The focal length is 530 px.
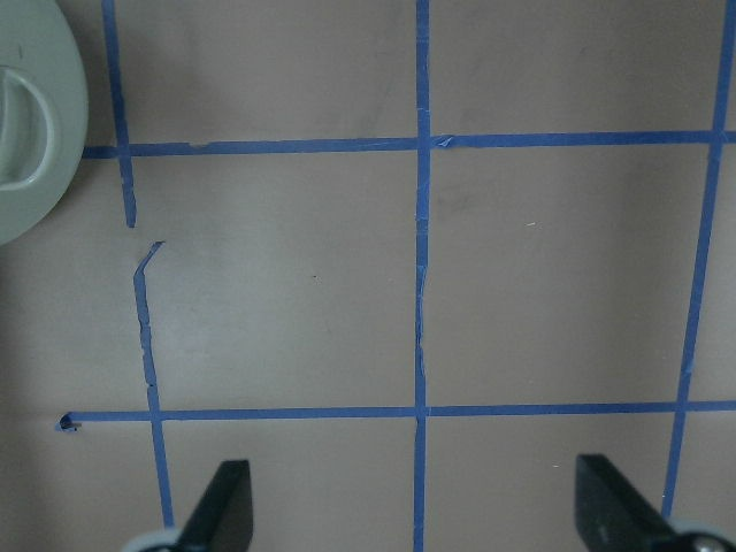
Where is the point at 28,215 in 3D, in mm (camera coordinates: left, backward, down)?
(248, -387, -45)

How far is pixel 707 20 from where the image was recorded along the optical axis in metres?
0.408

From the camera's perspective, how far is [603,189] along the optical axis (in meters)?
0.441

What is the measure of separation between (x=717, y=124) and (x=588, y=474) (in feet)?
1.331

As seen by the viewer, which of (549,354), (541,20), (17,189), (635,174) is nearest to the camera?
(17,189)

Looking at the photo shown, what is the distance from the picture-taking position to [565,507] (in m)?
0.515

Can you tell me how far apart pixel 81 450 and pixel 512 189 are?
18.16 inches

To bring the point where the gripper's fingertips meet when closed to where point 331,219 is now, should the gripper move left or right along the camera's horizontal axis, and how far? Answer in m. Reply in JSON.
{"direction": "left", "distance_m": 0.044}

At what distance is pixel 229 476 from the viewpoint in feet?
0.440

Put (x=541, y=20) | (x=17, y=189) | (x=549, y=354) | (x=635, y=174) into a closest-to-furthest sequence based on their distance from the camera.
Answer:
(x=17, y=189)
(x=541, y=20)
(x=635, y=174)
(x=549, y=354)

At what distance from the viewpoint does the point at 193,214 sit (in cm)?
44.9

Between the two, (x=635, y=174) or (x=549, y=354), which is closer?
(x=635, y=174)

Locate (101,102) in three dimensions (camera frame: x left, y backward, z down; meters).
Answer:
(0.215, -0.427, -0.140)

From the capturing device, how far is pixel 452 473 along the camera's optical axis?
1.663 feet

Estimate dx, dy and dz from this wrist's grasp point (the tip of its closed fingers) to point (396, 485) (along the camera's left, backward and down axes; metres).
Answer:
(-0.013, -0.350, 0.141)

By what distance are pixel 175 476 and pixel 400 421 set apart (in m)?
0.223

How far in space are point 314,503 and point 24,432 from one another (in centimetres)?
28.1

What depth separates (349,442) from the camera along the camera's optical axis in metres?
0.500

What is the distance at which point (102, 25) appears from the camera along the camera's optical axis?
1.354 ft

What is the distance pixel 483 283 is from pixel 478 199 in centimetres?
7.3

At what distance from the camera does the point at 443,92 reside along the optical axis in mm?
423

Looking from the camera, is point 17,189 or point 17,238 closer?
point 17,189

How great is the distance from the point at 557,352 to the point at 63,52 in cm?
45.4

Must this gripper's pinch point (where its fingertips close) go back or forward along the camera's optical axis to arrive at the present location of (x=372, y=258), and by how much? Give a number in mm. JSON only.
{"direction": "forward", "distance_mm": 296}

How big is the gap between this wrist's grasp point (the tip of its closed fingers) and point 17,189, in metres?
0.297

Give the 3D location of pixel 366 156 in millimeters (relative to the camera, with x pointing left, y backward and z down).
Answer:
(3, -436, -99)
